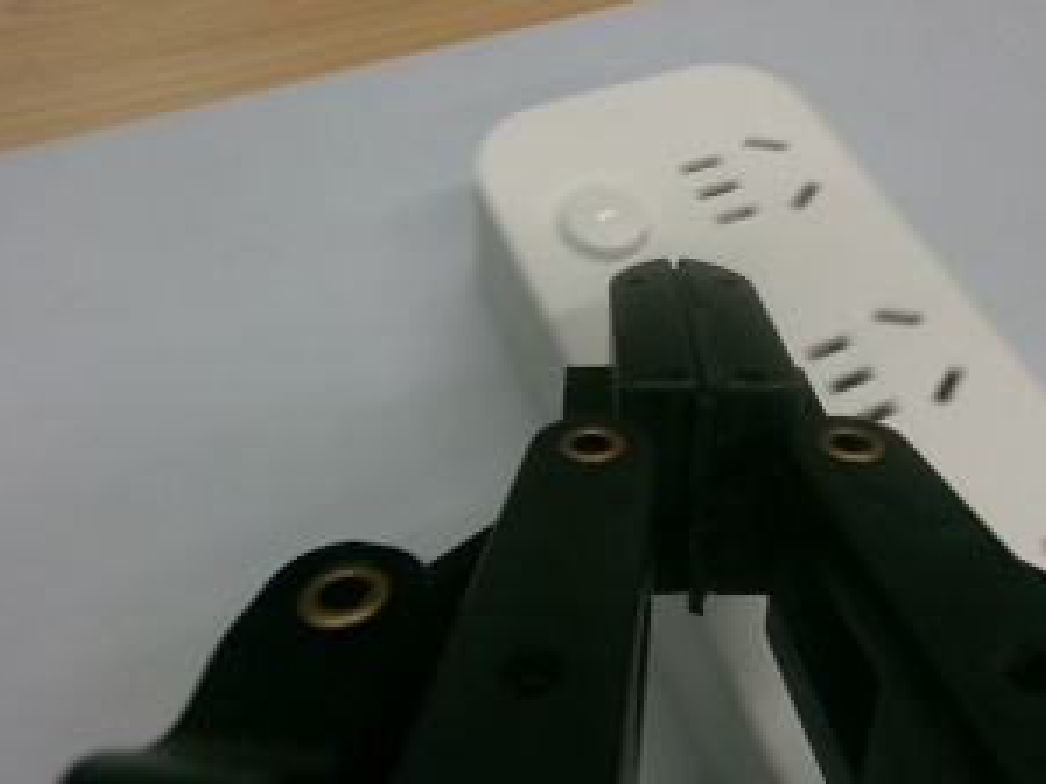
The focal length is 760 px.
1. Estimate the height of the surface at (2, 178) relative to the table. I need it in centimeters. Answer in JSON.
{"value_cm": 0.0}
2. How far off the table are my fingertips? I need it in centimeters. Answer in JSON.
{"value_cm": 3.6}
